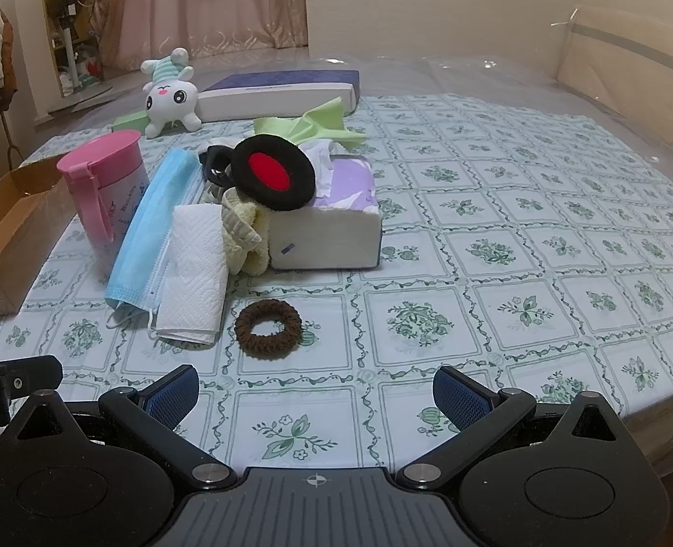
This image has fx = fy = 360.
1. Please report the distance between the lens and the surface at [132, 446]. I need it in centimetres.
Maybe 7.0 cm.
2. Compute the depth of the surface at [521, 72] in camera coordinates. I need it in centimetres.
It's 127.5 cm away.
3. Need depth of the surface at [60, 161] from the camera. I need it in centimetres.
It's roughly 26.8 cm from the lens.
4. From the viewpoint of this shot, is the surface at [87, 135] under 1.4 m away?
yes
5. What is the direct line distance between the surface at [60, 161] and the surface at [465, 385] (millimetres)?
Estimated: 384 mm.
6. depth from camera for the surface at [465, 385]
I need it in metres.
It's roughly 0.115 m from the lens.
